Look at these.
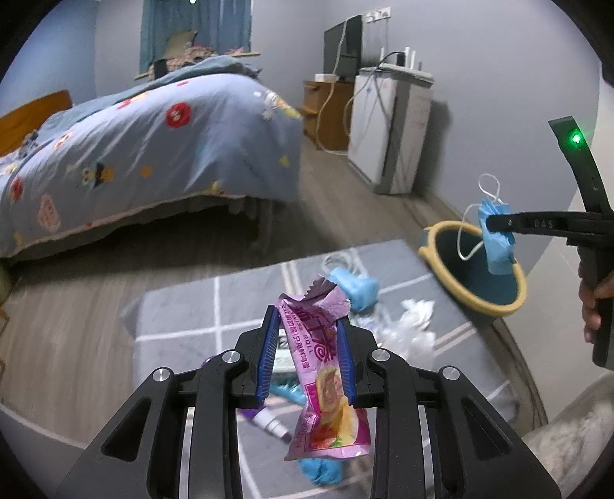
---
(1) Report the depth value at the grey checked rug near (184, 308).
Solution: That's 32.6 cm.
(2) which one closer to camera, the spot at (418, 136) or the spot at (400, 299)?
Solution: the spot at (400, 299)
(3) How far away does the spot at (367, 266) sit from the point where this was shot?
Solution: About 41.0 cm from the camera.
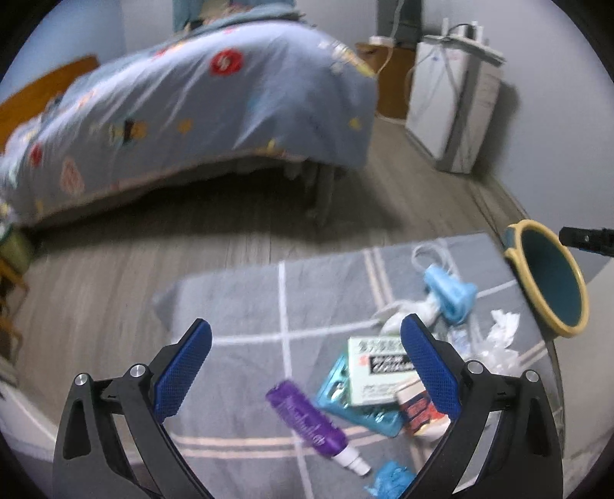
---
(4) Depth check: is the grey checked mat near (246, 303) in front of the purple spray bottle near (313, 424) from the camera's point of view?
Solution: no
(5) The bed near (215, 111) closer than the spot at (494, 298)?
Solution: no
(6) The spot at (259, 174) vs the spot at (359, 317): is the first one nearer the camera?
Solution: no
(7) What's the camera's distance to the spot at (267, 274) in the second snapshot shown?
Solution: Maybe 30.0 cm.
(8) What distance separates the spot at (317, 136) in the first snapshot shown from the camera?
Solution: It's roughly 147.0 cm from the lens.
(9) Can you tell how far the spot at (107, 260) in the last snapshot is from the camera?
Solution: That's 59.5 cm.
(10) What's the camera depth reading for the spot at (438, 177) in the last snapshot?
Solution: About 86.0 cm from the camera.
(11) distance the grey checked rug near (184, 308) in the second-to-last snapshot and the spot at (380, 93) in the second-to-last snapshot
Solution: Approximately 106.5 cm.
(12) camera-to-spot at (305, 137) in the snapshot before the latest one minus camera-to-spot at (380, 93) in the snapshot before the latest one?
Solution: The spot at (305, 137) in the snapshot before the latest one is 96.0 cm farther back.
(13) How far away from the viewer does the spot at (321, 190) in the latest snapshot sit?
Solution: About 62.8 cm.
